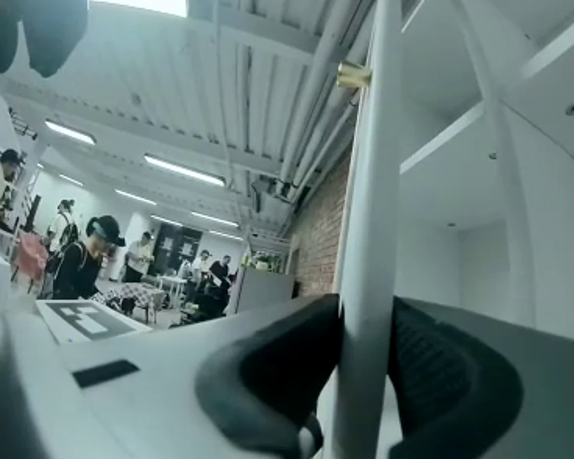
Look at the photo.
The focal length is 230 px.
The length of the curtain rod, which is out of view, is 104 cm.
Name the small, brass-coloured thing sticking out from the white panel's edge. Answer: A knob
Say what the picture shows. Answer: A gripper with dark fingers is at the edge of a white panel beside an empty white cabinet, with several people in a large room behind.
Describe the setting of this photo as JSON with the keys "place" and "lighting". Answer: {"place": "large indoor workspace with a brick wall", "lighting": "ceiling strip lights"}
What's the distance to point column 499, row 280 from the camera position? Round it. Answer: Maybe 0.3 m.
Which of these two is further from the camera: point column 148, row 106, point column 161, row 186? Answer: Point column 161, row 186 is farther.
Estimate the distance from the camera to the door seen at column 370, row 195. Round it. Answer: About 0.1 m.
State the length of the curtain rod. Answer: The curtain rod is 104 cm long.
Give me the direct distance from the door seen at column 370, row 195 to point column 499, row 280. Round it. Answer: Best guess: 0.4 m.
